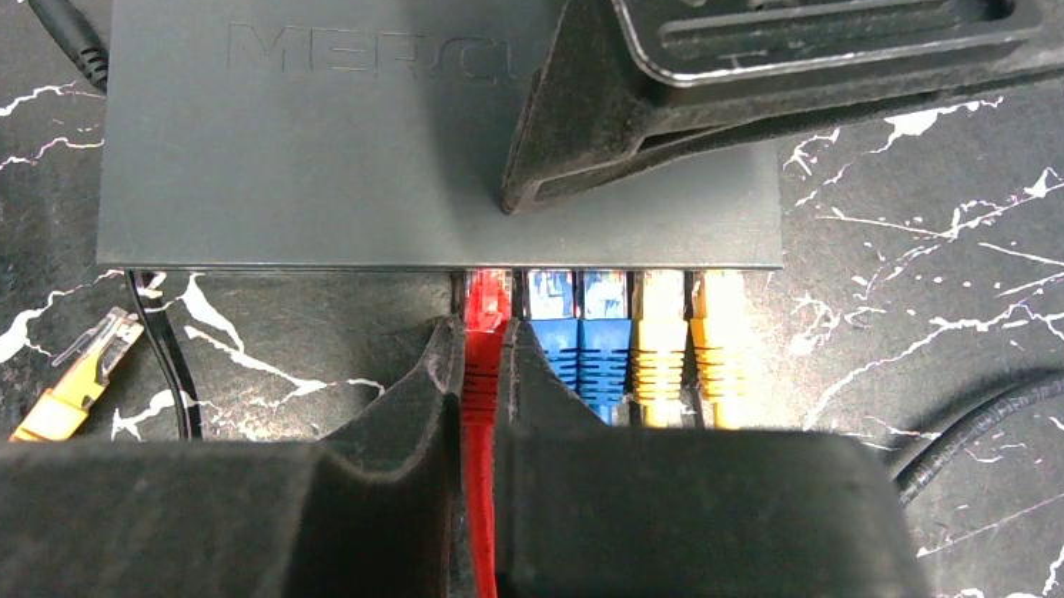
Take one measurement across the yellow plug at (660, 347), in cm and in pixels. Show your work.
Real size: about 1.3 cm
Opposite edges: (635, 347), (684, 348)
Size in pixels = sqrt((684 - 635)^2 + (348 - 347)^2) = 49 px
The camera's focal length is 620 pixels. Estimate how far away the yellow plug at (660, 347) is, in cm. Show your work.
Distance from the camera = focal length * real size / size in pixels = 620 * 1.3 / 49 = 16.4 cm
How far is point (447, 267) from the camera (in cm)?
14.2
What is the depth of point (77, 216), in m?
0.152
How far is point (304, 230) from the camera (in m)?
0.136
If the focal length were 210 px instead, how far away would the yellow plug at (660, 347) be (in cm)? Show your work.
Distance from the camera = focal length * real size / size in pixels = 210 * 1.3 / 49 = 5.6 cm
